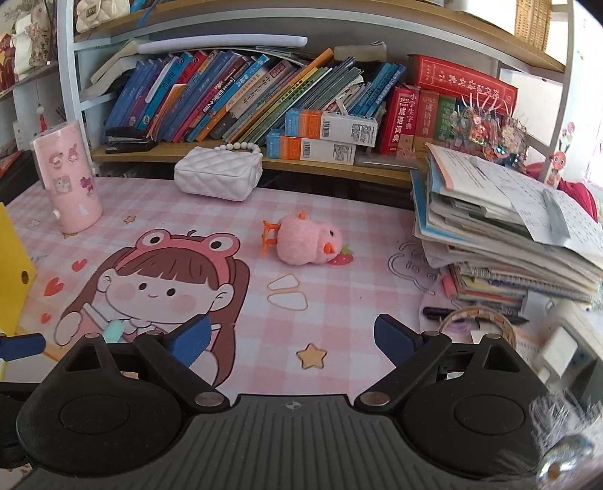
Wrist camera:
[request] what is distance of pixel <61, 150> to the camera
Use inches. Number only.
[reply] 10.6
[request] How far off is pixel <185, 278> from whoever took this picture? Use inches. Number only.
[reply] 11.4
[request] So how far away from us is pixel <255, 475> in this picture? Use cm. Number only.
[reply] 3.6
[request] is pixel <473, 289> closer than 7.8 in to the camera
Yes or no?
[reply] no
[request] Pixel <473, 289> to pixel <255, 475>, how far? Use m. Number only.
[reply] 0.300
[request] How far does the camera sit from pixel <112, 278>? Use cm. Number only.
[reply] 28.1
